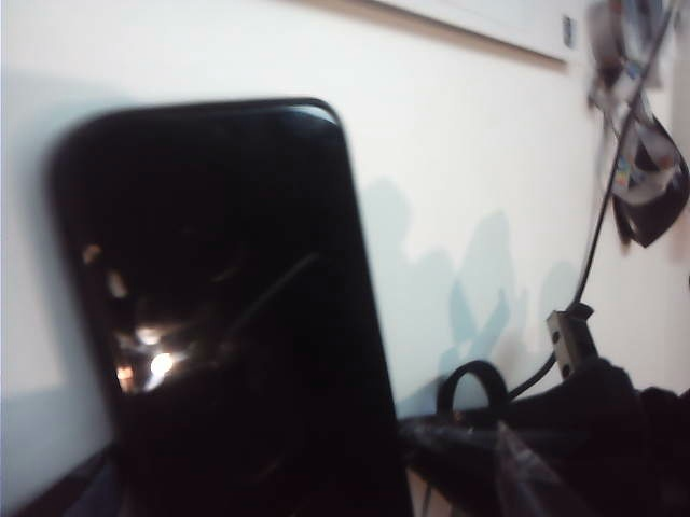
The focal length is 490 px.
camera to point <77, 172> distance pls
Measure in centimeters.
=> About 9.3cm
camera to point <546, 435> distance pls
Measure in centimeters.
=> About 17.4cm
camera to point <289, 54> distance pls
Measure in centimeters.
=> About 14.2cm
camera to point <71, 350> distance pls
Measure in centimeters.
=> About 9.9cm
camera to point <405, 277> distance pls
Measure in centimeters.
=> About 18.8cm
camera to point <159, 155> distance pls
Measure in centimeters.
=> About 10.3cm
